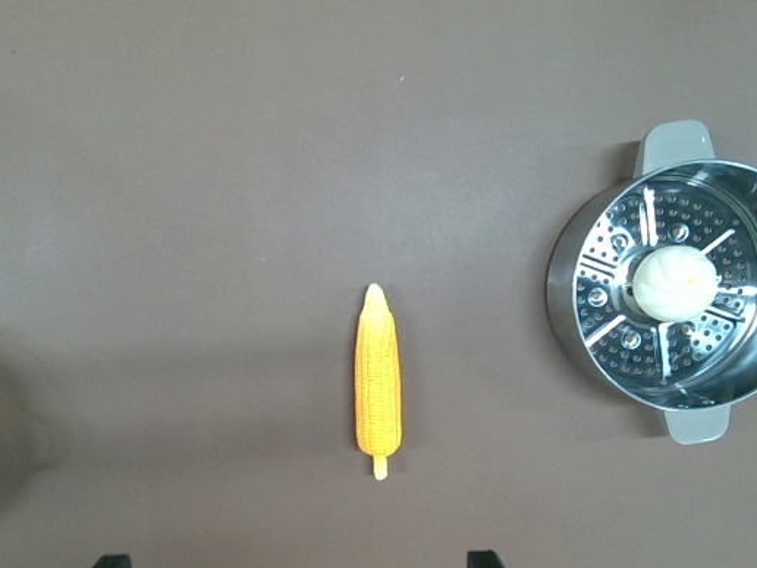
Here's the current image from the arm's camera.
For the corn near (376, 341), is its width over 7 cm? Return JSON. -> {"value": false}
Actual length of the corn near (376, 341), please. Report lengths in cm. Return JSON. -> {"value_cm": 21.4}
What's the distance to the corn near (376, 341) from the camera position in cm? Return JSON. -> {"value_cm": 59.9}
